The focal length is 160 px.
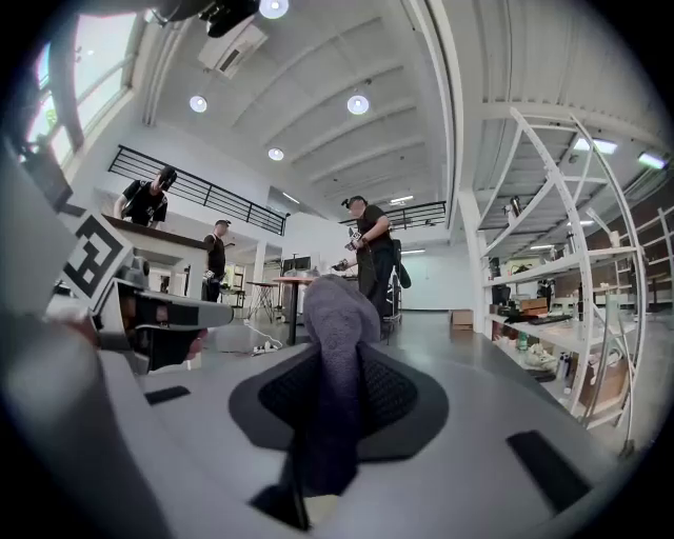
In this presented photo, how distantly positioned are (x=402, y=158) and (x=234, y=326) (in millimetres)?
7214

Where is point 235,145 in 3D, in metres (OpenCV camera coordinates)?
(-3.775, -4.318, 4.415)

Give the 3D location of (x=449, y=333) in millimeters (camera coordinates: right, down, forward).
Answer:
(1688, 1066, 2015)

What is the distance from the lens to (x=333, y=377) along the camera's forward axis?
0.09 metres

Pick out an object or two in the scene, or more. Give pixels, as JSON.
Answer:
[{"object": "cloth", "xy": [335, 315]}]

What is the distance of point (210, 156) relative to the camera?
385.3 cm

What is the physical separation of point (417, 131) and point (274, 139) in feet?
16.68

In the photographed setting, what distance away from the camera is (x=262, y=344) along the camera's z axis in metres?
1.52

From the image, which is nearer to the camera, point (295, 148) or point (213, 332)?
point (213, 332)

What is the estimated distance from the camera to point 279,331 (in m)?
2.20

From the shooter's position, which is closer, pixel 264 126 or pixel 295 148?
pixel 264 126

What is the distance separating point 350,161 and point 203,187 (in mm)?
5320

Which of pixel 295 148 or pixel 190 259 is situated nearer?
pixel 190 259

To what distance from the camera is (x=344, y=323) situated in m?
0.10

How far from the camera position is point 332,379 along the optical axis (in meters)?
0.09

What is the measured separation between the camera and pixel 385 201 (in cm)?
769.0

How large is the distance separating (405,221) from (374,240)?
14.351 ft

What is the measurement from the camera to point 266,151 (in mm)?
5346
